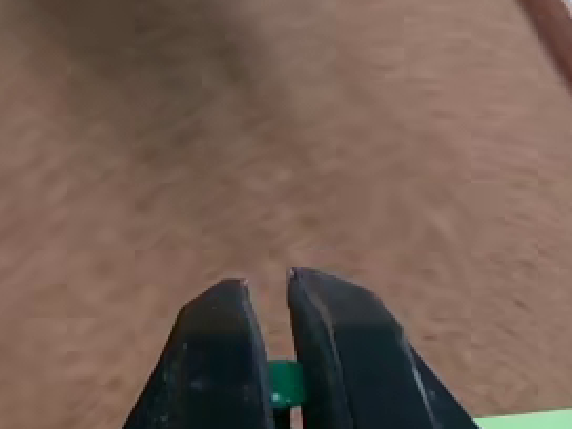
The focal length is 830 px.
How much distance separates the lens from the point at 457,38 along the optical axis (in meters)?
0.243

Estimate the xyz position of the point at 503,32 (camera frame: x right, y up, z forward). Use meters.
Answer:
(0.064, 0.054, 0.256)

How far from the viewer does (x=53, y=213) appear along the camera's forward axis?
0.498 ft

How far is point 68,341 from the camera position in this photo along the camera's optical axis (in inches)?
5.50

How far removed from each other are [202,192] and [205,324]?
0.090 meters

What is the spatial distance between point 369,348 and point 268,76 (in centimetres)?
12.6

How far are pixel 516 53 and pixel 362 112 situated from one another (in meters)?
0.070

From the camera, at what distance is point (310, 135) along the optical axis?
0.635 ft

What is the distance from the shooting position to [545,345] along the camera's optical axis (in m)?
0.191

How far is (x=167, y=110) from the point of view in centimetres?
17.8

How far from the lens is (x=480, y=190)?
0.689 ft

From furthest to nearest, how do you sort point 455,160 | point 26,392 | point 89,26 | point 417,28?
point 417,28, point 455,160, point 89,26, point 26,392

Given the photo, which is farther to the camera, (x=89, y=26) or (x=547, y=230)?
(x=547, y=230)

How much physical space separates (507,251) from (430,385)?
0.129 m

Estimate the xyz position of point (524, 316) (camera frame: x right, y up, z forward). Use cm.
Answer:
(5.3, -2.3, 19.3)

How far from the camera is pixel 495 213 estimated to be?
0.207 m

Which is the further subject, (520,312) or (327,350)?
(520,312)

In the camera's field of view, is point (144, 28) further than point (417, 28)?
No

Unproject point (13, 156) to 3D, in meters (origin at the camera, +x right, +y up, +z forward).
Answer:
(-0.052, 0.011, 0.154)

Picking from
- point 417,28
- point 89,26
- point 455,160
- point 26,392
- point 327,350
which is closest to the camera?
point 327,350

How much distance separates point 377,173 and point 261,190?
0.107 feet

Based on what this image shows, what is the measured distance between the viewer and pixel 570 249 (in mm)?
213

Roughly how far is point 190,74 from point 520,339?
0.306ft
